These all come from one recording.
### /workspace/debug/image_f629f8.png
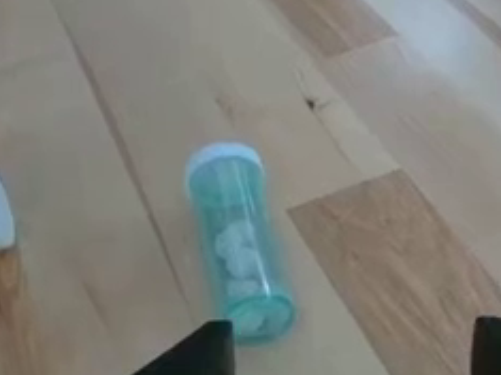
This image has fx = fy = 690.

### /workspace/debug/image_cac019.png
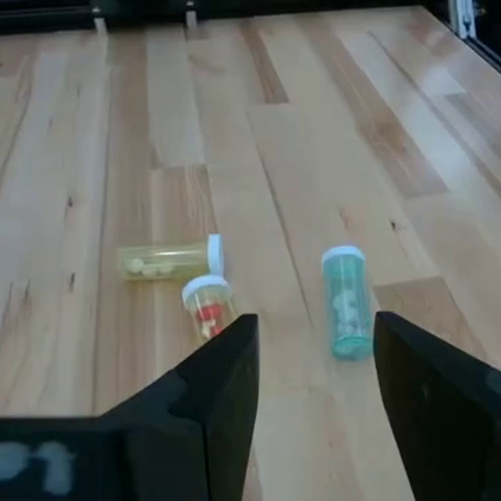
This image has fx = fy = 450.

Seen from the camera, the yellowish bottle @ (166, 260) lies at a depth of 11.0 in.
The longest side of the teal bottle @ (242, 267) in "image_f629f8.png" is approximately 2.6 in.
